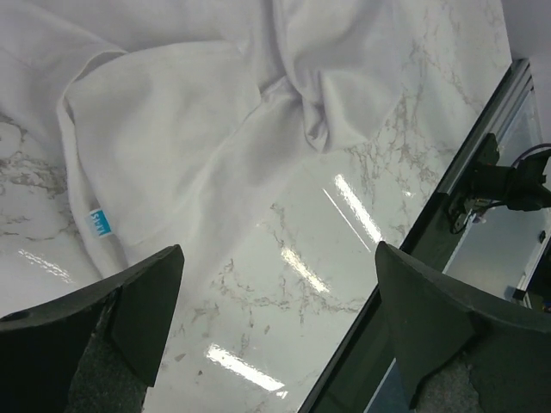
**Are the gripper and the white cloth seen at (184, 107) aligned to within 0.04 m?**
no

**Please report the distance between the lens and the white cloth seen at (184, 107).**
approximately 0.274 m

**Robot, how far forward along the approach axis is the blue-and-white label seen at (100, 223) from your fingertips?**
approximately 0.079 m

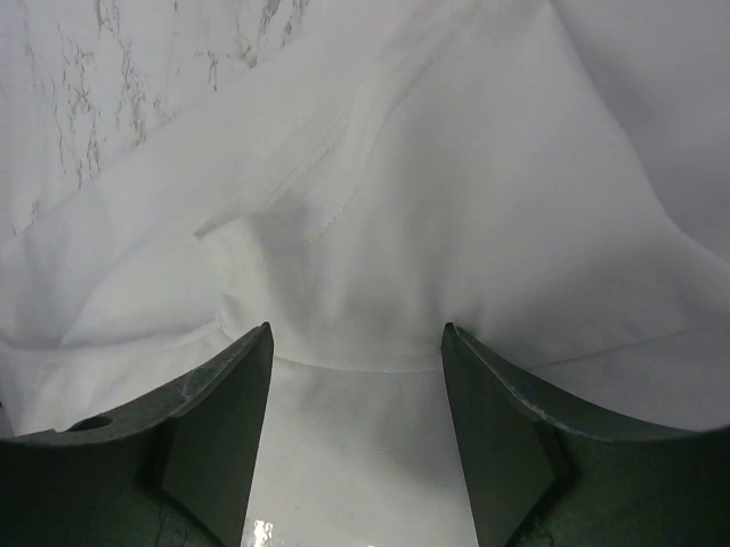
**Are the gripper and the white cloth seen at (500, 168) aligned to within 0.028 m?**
no

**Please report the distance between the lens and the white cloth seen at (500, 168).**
approximately 0.137 m

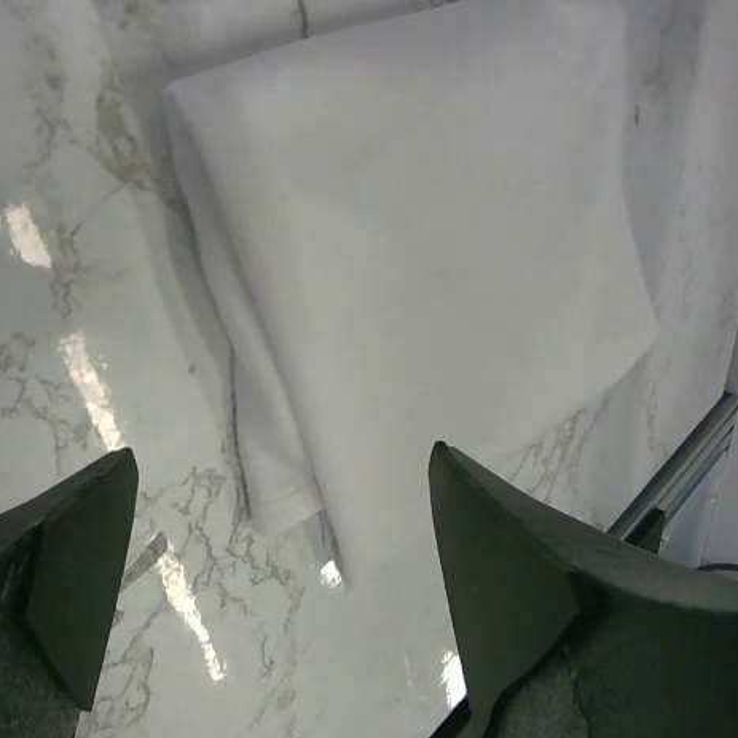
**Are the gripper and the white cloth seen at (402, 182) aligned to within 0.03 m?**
no

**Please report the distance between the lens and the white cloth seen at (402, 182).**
approximately 0.207 m

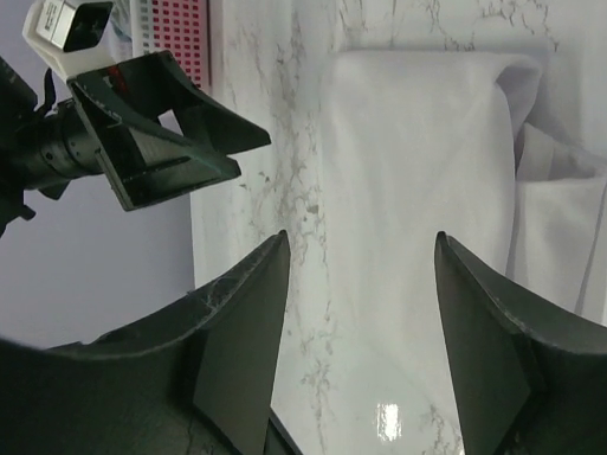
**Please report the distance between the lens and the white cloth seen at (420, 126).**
approximately 0.255 m

